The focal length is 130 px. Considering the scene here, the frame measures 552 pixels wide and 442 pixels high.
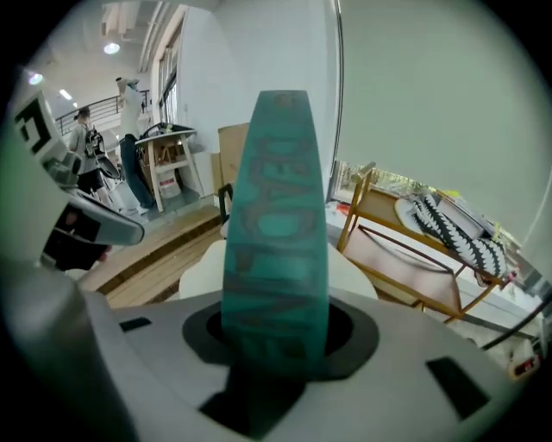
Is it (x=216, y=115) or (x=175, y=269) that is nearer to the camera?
(x=175, y=269)

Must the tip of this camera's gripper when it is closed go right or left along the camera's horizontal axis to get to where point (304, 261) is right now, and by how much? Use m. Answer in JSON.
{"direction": "right", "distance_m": 0.020}

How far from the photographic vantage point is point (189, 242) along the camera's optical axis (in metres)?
1.13

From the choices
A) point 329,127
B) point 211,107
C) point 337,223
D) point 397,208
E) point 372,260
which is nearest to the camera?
point 397,208

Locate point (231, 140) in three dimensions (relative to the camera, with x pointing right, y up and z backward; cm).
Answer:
(-42.1, 71.3, -102.0)

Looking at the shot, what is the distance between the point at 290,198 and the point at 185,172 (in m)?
2.33

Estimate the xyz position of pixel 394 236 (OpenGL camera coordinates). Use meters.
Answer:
(0.683, -0.100, -0.616)

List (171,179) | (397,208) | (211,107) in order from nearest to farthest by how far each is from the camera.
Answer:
(397,208) < (211,107) < (171,179)

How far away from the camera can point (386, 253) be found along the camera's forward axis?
0.53m

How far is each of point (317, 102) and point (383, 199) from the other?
611mm

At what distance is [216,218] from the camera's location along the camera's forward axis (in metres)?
1.35

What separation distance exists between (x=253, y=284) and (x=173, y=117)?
408.6 cm

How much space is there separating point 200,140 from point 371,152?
6.369 feet

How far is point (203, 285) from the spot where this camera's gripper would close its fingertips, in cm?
64.3

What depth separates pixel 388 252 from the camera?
533mm

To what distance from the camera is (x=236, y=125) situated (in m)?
0.92

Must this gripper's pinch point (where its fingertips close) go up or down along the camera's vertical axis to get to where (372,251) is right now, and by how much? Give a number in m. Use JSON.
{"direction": "down", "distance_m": 0.101}

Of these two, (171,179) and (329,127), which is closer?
(329,127)

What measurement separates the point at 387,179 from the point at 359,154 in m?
0.26

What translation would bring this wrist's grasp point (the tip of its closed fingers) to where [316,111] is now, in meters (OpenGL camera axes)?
(0.217, 0.650, -0.474)

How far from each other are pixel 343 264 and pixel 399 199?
0.43 metres

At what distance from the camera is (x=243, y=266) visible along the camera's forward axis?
61mm

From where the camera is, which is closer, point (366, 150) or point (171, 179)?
point (366, 150)

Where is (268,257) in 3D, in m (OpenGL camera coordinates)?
(-0.005, -0.018, -0.061)

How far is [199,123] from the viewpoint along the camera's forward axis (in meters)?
1.31

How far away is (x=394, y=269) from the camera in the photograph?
443mm

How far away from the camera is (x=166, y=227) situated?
44.38 inches
